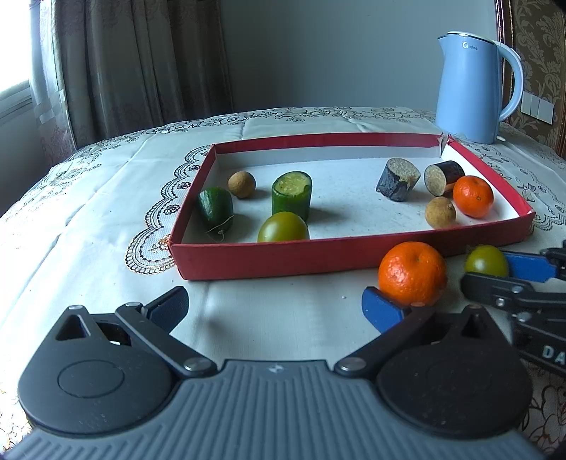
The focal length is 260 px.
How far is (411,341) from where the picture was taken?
70 mm

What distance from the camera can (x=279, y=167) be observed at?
0.307 meters

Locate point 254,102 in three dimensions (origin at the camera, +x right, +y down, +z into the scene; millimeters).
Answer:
(-107, -609, 1212)

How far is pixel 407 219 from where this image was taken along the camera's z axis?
8.47 inches

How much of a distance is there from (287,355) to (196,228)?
0.403 ft

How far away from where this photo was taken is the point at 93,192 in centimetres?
31.5

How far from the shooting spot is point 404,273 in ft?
0.429

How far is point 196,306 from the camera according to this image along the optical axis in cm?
16.0

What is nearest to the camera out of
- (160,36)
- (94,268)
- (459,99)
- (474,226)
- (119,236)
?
(474,226)

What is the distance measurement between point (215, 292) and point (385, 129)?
1.371 ft

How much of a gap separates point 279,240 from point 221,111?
1.272m

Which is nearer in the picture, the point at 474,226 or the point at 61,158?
the point at 474,226

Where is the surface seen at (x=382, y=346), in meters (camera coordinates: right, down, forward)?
(0.031, 0.035, 0.065)

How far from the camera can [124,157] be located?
42.2cm

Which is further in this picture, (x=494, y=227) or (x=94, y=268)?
(x=94, y=268)

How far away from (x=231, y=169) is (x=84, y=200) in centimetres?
21.9

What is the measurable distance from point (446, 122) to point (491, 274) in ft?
1.508

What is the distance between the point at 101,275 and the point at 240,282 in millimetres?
122

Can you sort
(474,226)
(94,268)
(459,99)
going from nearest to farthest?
1. (474,226)
2. (94,268)
3. (459,99)

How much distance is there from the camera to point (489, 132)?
1.273ft

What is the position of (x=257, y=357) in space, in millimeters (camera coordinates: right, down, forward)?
(-10, 72, 129)

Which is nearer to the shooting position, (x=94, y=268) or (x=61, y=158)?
(x=94, y=268)

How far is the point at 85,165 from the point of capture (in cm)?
42.7
